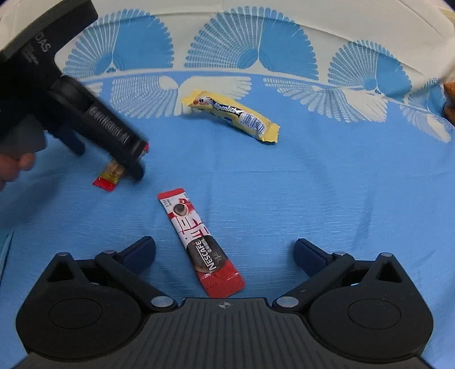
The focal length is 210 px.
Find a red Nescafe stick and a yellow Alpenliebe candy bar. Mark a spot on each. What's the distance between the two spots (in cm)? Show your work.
Red Nescafe stick: pixel (199, 241), depth ≈ 14.3 cm
Yellow Alpenliebe candy bar: pixel (233, 115), depth ≈ 22.6 cm
Difference across the image ≈ 12.2 cm
Depth difference = 22.6 − 14.3 = 8.3 cm
Straight-line distance = √(difference across the image² + depth difference²) = √(12.2² + 8.3²) = 14.8 cm
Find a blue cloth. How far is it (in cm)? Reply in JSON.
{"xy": [327, 184], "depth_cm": 18.4}
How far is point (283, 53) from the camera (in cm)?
35.3
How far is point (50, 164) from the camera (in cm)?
21.1
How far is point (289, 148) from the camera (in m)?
0.221
